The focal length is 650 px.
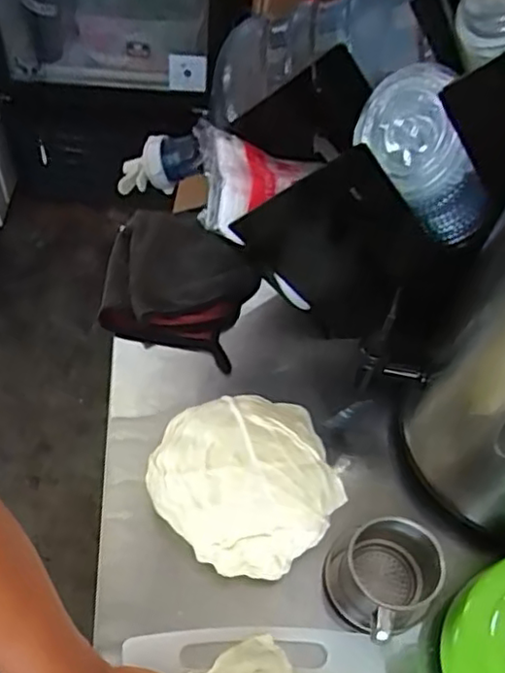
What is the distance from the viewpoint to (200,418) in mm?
531

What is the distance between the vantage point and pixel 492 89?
0.474 meters

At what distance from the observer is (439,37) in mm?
527

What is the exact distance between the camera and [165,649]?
1.569 feet

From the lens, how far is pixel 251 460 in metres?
0.501

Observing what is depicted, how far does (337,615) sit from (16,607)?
280 mm

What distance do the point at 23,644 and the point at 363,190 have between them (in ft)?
1.319

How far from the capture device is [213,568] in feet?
1.679

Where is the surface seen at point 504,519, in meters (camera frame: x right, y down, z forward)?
(0.208, 0.157, 0.538)

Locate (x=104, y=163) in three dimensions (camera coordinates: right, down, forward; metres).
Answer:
(-0.376, -0.406, 1.690)

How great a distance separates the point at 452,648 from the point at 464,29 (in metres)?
0.442

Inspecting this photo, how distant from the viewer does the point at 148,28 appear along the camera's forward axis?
1.526m

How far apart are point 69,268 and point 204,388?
1.163m

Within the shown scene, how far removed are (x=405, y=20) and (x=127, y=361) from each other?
1.585ft

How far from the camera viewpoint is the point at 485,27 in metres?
0.475

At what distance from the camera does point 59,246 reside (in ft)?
5.661

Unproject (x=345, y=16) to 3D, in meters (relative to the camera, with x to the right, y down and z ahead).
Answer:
(0.095, -0.335, 0.800)

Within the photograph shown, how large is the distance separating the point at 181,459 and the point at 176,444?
0.051 ft
